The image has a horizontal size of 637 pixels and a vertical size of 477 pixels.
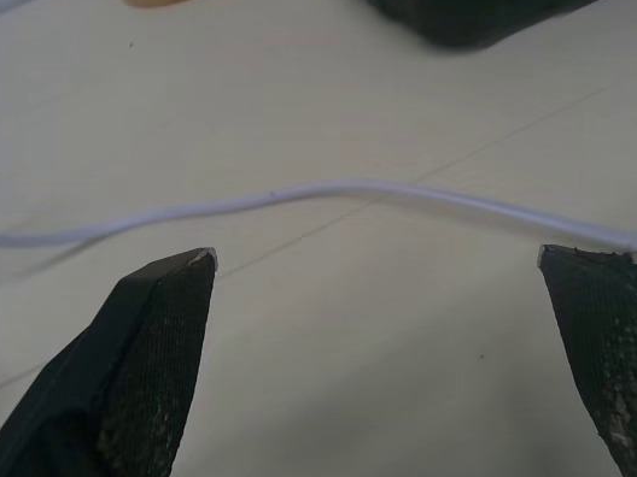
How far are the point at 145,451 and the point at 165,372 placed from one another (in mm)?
12

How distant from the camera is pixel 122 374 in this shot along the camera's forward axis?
0.208 ft

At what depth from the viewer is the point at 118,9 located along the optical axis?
0.399m

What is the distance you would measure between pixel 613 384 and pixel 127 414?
2.88 inches

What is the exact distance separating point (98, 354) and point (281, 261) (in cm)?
12.7

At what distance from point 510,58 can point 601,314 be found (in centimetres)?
18.7

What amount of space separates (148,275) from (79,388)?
0.025m

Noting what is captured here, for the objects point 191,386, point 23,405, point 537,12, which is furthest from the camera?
point 537,12

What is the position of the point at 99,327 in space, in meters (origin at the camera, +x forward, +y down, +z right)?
(0.068, 0.012, -0.031)

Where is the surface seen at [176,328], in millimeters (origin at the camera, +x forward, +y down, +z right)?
(81, 15, -24)

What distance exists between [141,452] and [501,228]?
13.8 cm

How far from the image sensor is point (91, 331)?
0.068 m

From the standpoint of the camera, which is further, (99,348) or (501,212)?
(501,212)

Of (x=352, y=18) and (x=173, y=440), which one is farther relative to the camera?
(x=352, y=18)

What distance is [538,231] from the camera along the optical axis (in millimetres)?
161

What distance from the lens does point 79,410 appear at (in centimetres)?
5.8

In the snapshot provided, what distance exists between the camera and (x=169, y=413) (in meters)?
0.077

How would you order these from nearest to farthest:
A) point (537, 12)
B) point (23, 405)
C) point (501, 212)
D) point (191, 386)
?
point (23, 405), point (191, 386), point (501, 212), point (537, 12)

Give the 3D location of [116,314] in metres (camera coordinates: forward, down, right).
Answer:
(0.071, 0.011, -0.029)

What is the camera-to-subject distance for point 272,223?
0.203 metres

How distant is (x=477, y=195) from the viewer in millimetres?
182

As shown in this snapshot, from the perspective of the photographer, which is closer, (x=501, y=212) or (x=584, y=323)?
(x=584, y=323)

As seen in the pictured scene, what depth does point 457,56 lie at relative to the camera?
0.238 meters
